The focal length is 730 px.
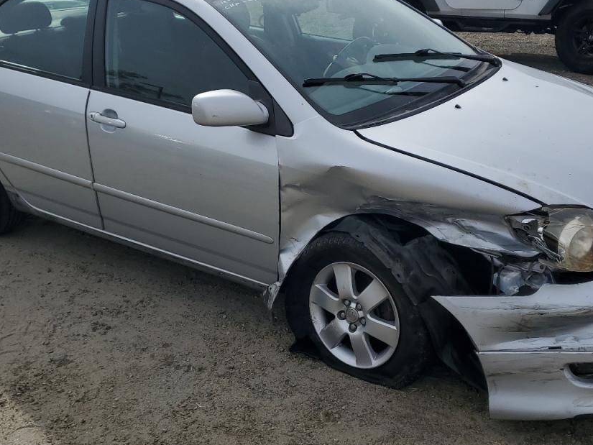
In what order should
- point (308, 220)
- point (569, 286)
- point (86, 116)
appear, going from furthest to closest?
point (86, 116)
point (308, 220)
point (569, 286)

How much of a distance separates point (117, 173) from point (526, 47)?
29.1ft

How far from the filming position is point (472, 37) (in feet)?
39.6

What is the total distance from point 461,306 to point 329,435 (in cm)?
71

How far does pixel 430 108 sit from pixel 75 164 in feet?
5.99

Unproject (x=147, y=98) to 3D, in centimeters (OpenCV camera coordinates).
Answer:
(-70, -59, 341)

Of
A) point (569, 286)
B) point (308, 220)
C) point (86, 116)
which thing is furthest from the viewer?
point (86, 116)

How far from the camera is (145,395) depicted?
311cm

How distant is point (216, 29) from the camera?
10.5 ft

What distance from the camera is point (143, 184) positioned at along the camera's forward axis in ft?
11.4

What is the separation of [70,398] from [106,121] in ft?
4.23

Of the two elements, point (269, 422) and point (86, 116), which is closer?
point (269, 422)

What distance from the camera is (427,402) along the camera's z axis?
9.79ft

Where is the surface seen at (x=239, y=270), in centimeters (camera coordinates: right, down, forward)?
(-26, 22, 337)

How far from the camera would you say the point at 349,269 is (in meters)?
2.95

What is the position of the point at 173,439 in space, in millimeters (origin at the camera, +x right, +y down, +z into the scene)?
(-474, 835, 2850)

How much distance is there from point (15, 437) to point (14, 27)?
2291 mm

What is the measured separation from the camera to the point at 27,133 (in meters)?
3.89

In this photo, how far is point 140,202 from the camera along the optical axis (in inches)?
140

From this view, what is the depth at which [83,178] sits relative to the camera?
373cm

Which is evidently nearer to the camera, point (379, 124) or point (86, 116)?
point (379, 124)

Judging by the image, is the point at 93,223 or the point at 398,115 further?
the point at 93,223

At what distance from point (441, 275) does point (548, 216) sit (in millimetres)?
446
